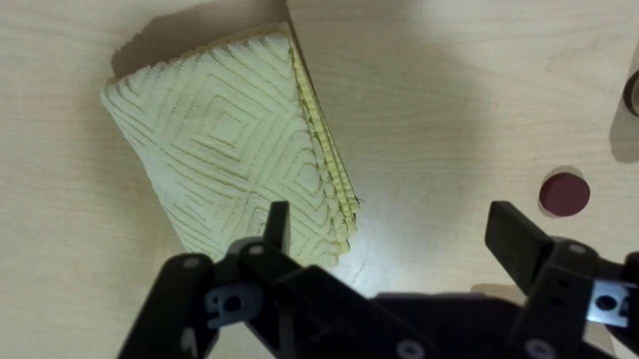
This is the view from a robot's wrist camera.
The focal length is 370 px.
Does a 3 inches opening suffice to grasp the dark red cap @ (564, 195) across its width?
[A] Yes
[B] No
[A]
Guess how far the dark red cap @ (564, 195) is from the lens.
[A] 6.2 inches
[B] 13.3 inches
[B]
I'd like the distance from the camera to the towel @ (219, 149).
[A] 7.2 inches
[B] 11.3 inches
[B]
